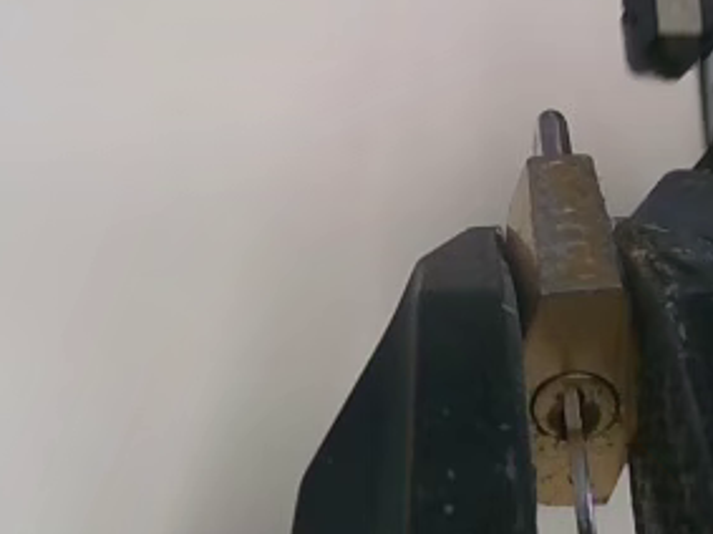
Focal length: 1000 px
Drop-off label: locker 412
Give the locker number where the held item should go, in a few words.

locker 412

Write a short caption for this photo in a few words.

Gripper holding a brass padlock

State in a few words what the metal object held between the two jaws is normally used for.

locking things securely

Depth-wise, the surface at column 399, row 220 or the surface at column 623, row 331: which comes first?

surface at column 623, row 331

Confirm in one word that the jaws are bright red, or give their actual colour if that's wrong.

black

